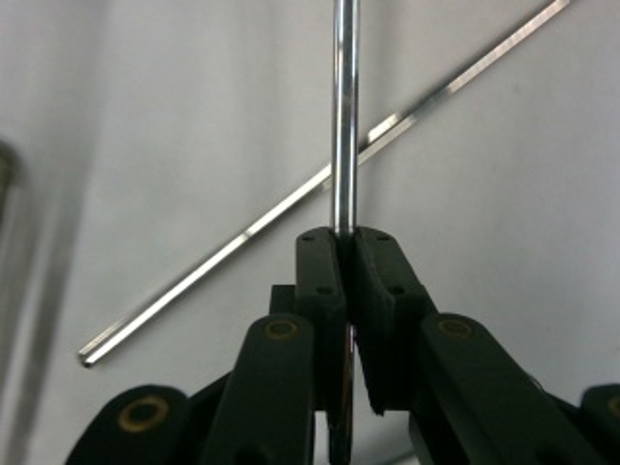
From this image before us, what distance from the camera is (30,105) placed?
140 millimetres

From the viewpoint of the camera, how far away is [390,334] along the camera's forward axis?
0.244 feet

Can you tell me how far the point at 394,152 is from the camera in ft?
0.447

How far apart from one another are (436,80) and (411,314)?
9.1 centimetres

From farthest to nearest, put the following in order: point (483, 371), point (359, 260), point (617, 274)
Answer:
point (617, 274)
point (359, 260)
point (483, 371)

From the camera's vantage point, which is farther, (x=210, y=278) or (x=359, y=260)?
(x=210, y=278)

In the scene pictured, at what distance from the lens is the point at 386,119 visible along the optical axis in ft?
0.446

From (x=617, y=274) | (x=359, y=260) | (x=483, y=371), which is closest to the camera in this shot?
(x=483, y=371)

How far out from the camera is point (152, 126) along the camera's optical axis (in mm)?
139

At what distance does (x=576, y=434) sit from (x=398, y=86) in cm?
11.2

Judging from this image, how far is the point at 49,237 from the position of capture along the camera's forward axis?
14.1cm

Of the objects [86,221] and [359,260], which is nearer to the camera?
[359,260]

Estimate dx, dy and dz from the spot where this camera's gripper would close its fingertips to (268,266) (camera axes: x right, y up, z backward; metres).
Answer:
(-0.023, -0.004, -0.025)

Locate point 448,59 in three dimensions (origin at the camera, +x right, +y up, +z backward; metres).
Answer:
(0.044, 0.056, -0.135)

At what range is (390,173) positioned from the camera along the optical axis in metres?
0.136

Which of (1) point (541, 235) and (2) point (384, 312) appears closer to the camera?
(2) point (384, 312)

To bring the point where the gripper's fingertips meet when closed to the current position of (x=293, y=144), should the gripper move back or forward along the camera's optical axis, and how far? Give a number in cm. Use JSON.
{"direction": "forward", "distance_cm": 2.4}

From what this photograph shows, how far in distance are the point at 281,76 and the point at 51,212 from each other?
0.294 ft

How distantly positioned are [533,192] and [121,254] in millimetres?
137

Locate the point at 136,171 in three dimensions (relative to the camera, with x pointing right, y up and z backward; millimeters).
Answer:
(-58, 20, -139)

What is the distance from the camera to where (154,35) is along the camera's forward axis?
5.43 inches

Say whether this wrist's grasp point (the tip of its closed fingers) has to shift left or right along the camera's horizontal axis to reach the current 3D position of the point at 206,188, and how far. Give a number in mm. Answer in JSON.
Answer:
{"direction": "left", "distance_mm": 43}

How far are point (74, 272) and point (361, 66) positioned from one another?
117 mm

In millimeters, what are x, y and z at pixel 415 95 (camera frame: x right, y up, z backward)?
(34, 44, -135)

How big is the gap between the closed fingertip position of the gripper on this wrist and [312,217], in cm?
2.8

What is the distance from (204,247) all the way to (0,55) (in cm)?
9.4

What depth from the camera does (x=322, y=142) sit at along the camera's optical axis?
13.7 cm
